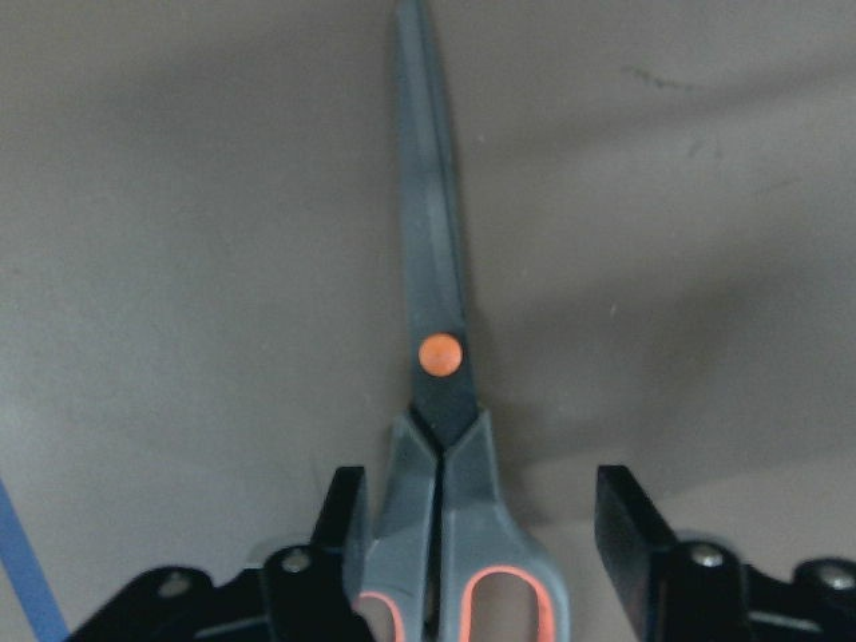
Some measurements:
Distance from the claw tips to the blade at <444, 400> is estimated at 40 mm.
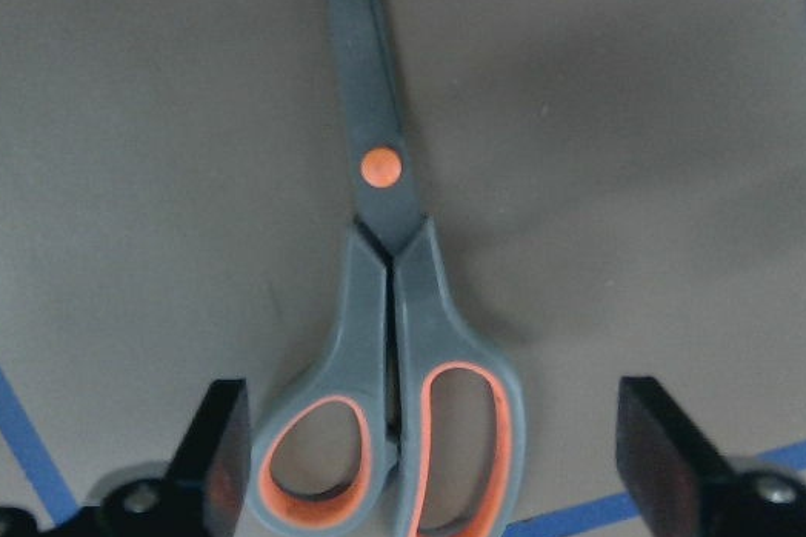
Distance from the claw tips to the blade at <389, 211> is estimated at 62 mm.
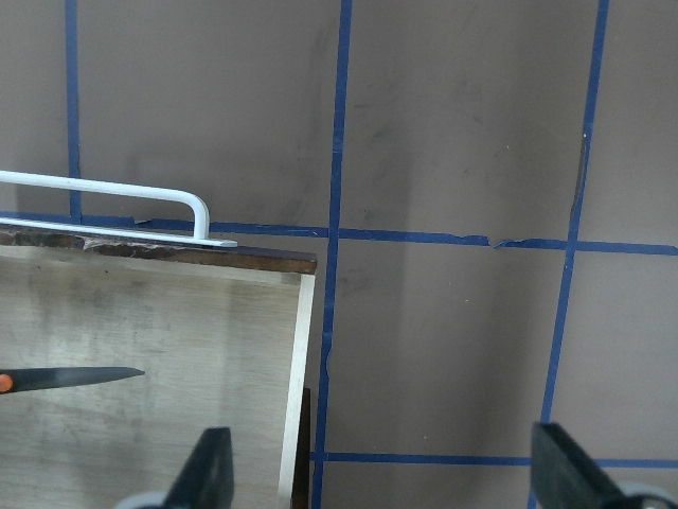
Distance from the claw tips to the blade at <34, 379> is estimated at 242 mm.
